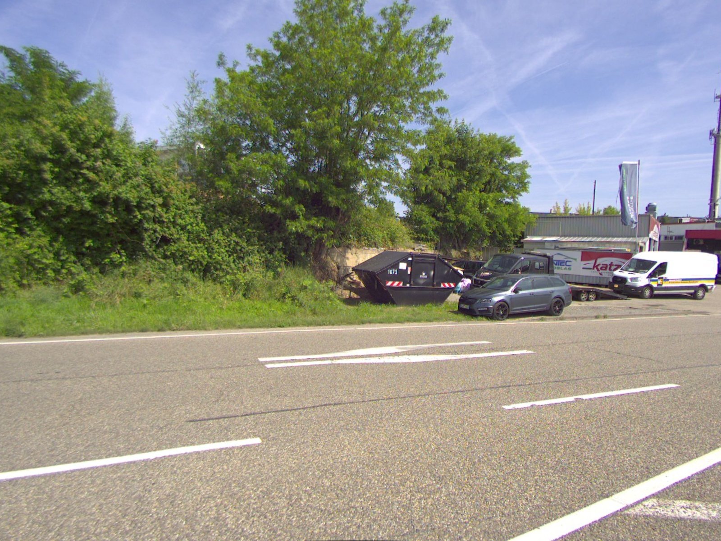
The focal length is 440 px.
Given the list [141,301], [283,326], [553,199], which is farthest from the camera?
[553,199]

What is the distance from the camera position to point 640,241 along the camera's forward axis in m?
31.0

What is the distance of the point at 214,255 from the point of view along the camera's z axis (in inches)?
571

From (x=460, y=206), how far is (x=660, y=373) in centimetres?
2213

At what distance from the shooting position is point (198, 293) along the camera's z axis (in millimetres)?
13720

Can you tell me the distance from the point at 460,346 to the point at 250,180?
11.4 metres

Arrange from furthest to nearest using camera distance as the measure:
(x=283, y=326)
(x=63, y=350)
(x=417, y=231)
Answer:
(x=417, y=231) → (x=283, y=326) → (x=63, y=350)

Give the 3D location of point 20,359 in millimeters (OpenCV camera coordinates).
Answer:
(-5403, 1360, 7044)

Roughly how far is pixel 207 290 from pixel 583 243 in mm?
26283

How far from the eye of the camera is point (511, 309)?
16.6m

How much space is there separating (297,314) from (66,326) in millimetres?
5478

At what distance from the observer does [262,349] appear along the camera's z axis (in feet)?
27.1

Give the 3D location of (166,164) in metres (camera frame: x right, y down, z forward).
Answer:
(-6.43, -3.37, 14.76)

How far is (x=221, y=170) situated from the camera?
56.1 ft

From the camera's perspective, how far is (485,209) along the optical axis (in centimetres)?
3081

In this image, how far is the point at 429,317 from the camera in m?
13.8

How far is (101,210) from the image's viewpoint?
42.0 feet

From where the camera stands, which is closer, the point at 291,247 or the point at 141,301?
the point at 141,301

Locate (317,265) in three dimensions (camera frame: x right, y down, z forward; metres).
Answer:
(-1.86, -0.22, 18.94)

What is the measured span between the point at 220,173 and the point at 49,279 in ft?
20.4

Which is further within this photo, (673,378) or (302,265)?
(302,265)

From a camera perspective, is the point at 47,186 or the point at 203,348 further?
the point at 47,186

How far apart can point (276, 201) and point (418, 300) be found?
638 centimetres
